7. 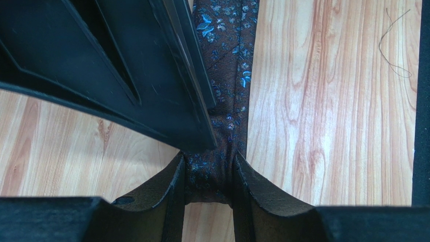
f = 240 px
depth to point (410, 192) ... 0.142 metres
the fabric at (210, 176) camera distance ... 0.128 metres
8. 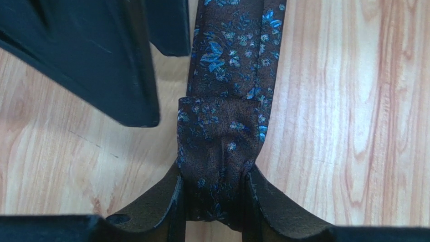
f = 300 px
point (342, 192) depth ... 0.150 metres
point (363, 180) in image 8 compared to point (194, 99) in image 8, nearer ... point (194, 99) in image 8
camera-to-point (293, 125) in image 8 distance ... 0.156 metres
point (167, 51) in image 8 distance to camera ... 0.136 metres
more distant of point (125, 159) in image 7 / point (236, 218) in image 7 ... point (125, 159) in image 7
